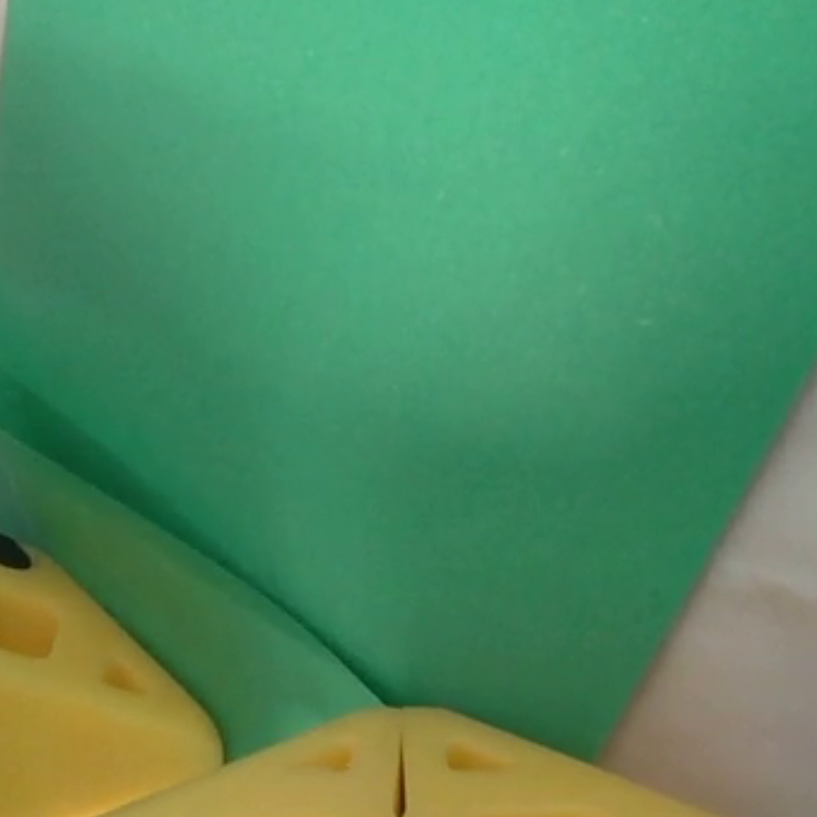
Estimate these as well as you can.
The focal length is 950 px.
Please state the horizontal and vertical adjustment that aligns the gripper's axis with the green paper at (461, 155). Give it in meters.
right 0.004 m and up 0.056 m
